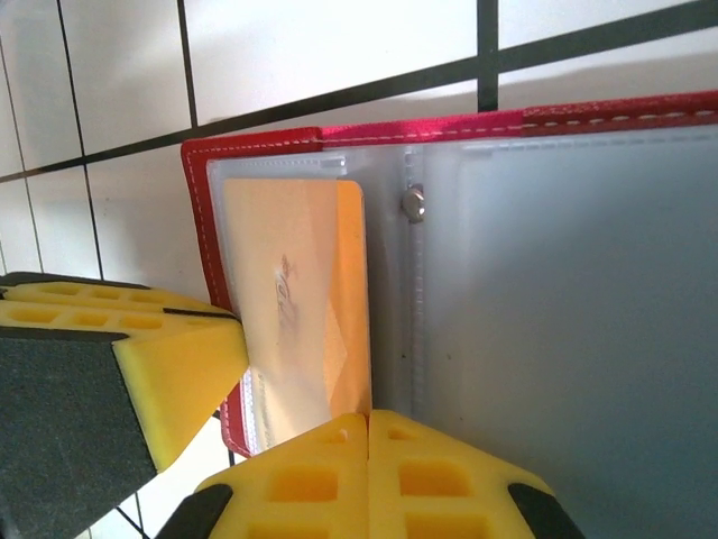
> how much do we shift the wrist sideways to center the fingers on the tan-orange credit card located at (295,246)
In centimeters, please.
Left 1.7 centimeters
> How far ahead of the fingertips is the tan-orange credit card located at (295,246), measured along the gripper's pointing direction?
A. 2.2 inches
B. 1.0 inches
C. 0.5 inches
B
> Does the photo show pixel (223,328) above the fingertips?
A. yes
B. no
A
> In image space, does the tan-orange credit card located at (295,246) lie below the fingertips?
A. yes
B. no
B
